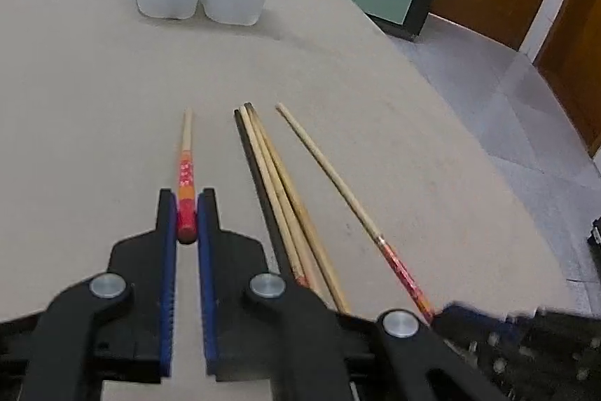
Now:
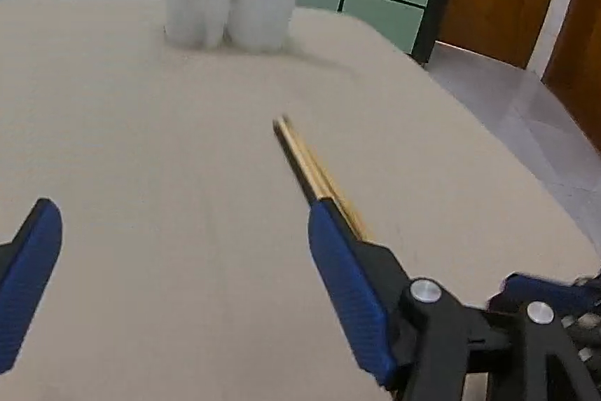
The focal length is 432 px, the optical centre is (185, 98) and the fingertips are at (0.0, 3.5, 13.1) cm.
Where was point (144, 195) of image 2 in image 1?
[95, 176]
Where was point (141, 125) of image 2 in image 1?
[101, 103]
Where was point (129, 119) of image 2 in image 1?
[89, 96]
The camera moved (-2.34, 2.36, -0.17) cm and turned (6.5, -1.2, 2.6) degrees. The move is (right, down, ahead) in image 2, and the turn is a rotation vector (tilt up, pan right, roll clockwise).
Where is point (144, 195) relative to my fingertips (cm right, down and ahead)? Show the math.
Match in image 1: (95, 176)
Lens distortion: small
With the camera's turn undone = (95, 176) rotated by (-6.5, 1.2, -2.6) degrees = (107, 231)
Parallax in x = 107 - 144 = -37 px
Pixels from centre = 107 - 185 = -78 px
Depth = (focal length * move right - pixels from centre * move ahead) / parallax = (432 * (-2.34) - (-78) * (-0.17)) / (-37) = (-1010.88 - 13.26) / (-37) = -1024.14 / (-37) = 27.7 cm
Right of the camera = (x - centre x) * depth / focal length = (144 - 185) * 27.7 / 432 = -2.6 cm
Down from the camera = (y - centre y) * depth / focal length = (195 - 98) * 27.7 / 432 = 6.2 cm
From the fingertips = (right, down, depth) - fingertips = (-2.6, 6.2, 27.7) - (0.0, 3.5, 13.1) = (-2.6, 2.7, 14.6) cm
Is that point where the fingertips would close? no
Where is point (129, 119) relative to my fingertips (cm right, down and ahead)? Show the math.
Match in image 1: (89, 96)
Lens distortion: small
With the camera's turn undone = (89, 96) rotated by (-6.5, 1.2, -2.6) degrees = (99, 149)
Parallax in x = 99 - 129 = -30 px
Pixels from centre = 99 - 185 = -86 px
Depth = (focal length * move right - pixels from centre * move ahead) / parallax = (432 * (-2.34) - (-86) * (-0.17)) / (-30) = (-1010.88 - 14.62) / (-30) = -1025.5 / (-30) = 34.2 cm
Right of the camera = (x - centre x) * depth / focal length = (129 - 185) * 34.2 / 432 = -4.4 cm
Down from the camera = (y - centre y) * depth / focal length = (119 - 98) * 34.2 / 432 = 1.7 cm
From the fingertips = (right, down, depth) - fingertips = (-4.4, 1.7, 34.2) - (0.0, 3.5, 13.1) = (-4.4, -1.8, 21.1) cm
Is that point where the fingertips would close? no
